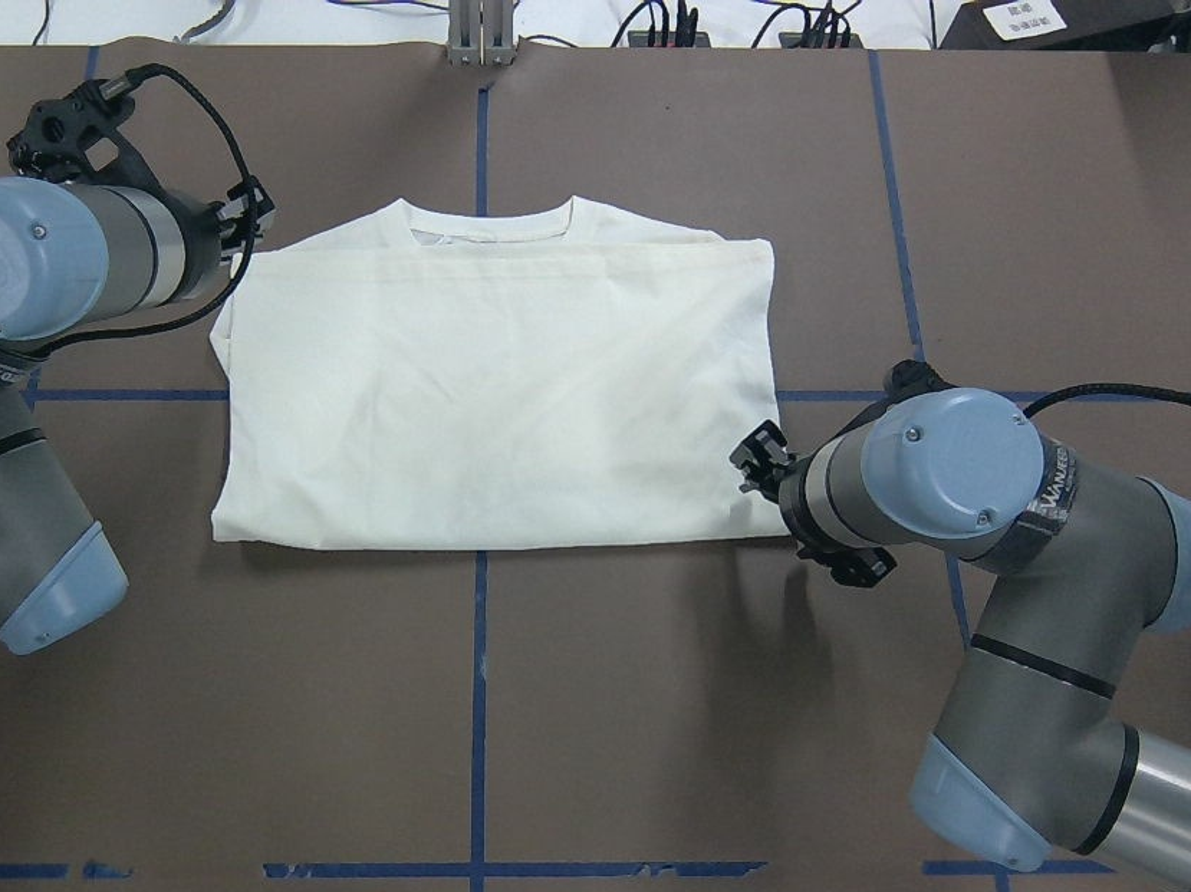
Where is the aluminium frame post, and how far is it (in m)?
(480, 32), 0.993 m
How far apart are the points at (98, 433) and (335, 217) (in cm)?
30.3
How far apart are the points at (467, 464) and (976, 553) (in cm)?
43.2
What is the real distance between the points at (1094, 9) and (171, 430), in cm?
110.9
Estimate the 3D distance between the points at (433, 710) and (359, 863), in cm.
12.7
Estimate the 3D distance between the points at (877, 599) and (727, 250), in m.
0.35
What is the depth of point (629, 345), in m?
0.91
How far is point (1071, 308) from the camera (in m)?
0.94
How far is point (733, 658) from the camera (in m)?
0.82
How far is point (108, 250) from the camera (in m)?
0.53
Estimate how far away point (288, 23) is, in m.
1.19
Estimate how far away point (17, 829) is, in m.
0.77
